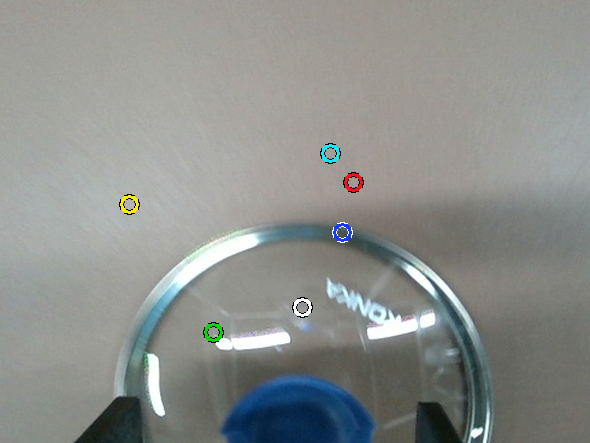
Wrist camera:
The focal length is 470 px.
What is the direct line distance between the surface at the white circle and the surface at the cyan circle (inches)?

2.8 inches

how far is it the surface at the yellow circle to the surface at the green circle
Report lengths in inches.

2.8 inches

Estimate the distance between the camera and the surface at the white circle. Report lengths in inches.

8.5 inches

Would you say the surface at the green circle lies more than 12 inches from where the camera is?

no

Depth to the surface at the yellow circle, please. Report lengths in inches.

8.6 inches

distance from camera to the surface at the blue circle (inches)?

8.4 inches

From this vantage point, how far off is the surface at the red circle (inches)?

8.4 inches

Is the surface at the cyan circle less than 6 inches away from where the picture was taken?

no

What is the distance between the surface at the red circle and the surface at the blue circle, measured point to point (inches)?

0.9 inches

